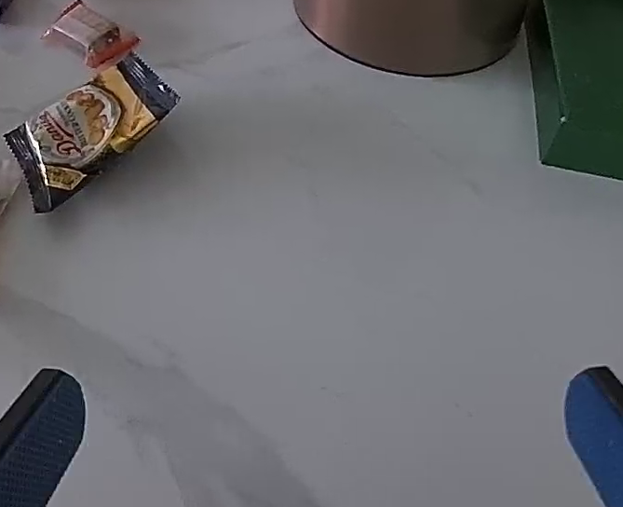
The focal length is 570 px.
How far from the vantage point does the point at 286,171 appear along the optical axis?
26.2cm

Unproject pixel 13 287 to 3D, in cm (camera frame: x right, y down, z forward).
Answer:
(-13.2, 1.7, 23.0)

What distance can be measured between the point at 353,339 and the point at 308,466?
2.09 inches

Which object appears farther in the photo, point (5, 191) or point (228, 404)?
point (5, 191)

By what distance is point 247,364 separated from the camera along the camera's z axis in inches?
8.59

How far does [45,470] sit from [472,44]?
0.276m

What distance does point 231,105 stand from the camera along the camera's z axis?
282mm

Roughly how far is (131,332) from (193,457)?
57 mm

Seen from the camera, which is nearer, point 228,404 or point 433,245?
point 228,404

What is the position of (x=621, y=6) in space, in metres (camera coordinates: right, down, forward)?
(0.222, -0.172, 0.337)

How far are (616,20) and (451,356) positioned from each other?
0.893ft

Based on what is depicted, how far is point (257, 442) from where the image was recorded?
8.02 inches

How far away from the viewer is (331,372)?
217mm

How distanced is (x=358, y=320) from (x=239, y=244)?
0.197 feet

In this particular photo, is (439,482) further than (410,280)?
No

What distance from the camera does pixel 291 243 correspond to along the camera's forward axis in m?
0.244

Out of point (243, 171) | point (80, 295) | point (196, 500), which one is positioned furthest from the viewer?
point (243, 171)

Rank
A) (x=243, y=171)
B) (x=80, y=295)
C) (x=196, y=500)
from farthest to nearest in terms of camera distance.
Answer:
1. (x=243, y=171)
2. (x=80, y=295)
3. (x=196, y=500)

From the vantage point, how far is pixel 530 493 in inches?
7.61

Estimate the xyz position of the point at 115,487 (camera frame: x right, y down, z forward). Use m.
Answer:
(-0.073, 0.088, 0.193)

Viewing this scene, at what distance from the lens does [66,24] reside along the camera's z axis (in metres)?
0.296

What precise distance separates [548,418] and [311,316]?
0.105 meters

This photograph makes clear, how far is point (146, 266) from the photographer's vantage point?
23.7 centimetres
